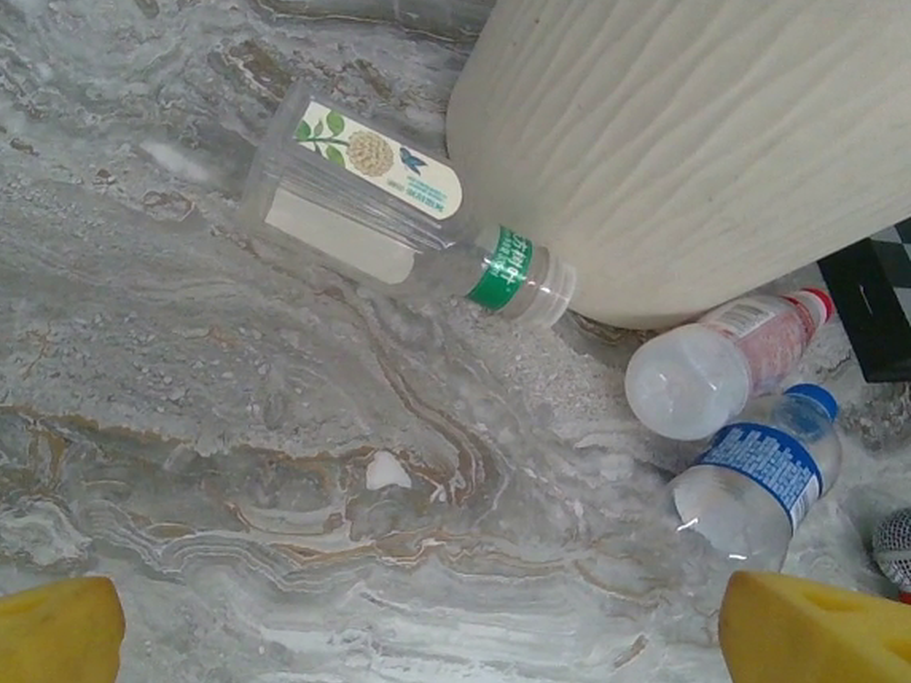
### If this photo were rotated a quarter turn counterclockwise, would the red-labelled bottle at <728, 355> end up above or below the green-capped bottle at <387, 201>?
above

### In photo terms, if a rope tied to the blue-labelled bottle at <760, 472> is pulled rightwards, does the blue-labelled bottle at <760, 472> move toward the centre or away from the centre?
away from the centre

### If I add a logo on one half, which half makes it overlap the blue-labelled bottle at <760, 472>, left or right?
right

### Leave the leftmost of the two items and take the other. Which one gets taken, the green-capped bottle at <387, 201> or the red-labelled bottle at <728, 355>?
the red-labelled bottle

